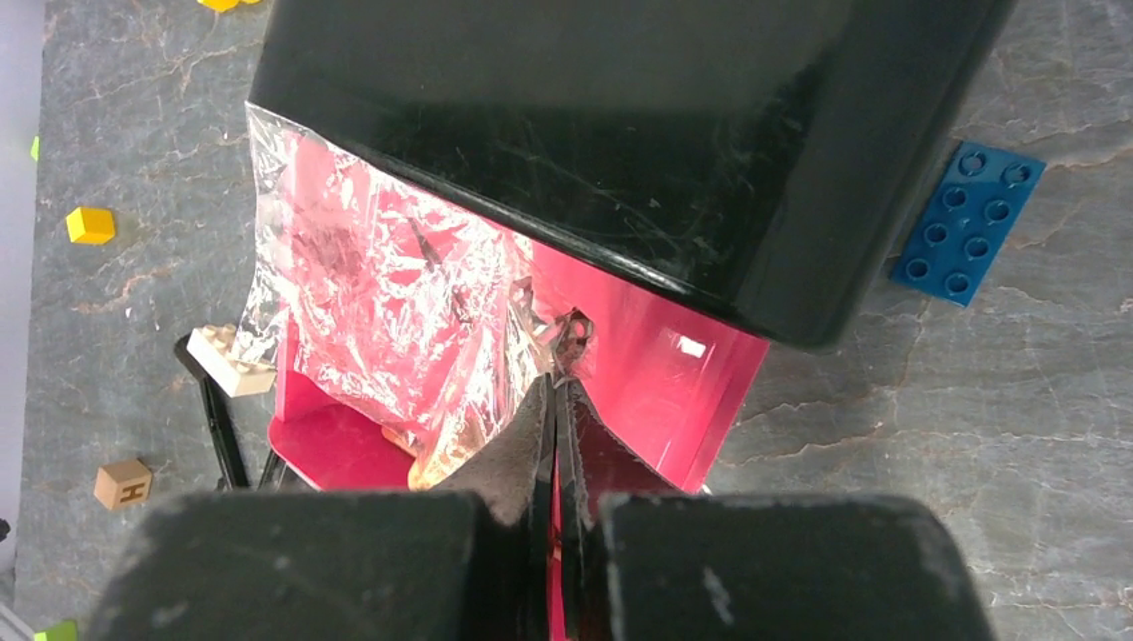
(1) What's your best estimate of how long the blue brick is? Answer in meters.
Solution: around 0.064 meters
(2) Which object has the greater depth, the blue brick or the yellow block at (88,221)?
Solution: the yellow block
